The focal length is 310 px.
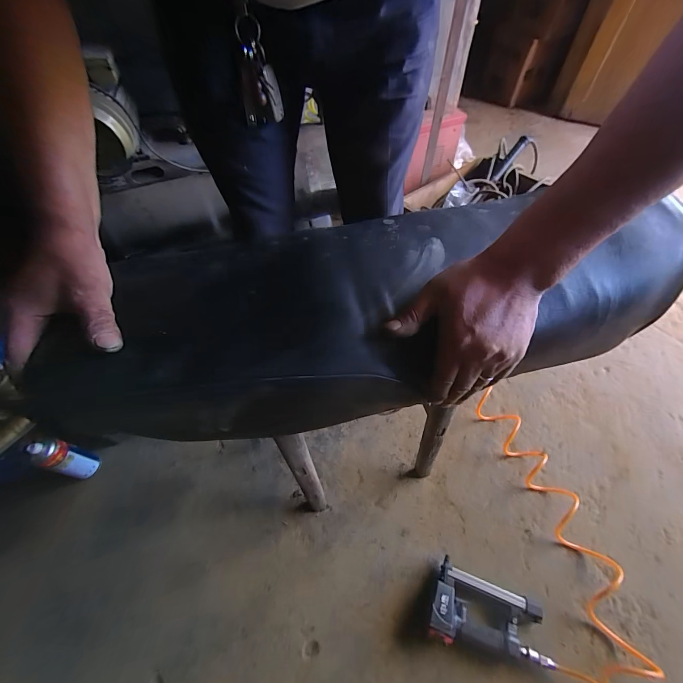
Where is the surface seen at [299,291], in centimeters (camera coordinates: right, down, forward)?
(-4.3, -5.2, 32.1)

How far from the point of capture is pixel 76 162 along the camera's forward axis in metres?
0.292

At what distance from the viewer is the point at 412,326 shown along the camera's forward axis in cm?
27.8

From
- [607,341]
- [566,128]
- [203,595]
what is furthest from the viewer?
[566,128]

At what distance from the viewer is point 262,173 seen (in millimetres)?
517

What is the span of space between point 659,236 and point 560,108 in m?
2.129

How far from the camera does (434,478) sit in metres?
0.793

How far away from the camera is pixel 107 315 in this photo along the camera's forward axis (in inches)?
10.80

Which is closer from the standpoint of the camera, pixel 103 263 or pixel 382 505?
pixel 103 263

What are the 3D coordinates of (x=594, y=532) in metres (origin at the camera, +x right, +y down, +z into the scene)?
(0.575, 0.433, 0.700)

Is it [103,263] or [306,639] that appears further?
[306,639]

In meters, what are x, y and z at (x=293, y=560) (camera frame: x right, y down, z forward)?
(-0.111, 0.510, 0.717)

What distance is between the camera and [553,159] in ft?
5.780

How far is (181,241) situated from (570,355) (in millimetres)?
1110

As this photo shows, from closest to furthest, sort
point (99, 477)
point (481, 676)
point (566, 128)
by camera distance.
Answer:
point (481, 676) < point (99, 477) < point (566, 128)

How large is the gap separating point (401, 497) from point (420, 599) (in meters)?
0.198

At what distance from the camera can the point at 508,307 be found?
270 mm

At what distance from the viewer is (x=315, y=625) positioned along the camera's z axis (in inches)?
25.59

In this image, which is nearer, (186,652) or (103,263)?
(103,263)

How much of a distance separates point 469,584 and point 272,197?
86.6cm

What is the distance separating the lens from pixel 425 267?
32.6 centimetres

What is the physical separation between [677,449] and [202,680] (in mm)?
1212

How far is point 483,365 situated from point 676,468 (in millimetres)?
903
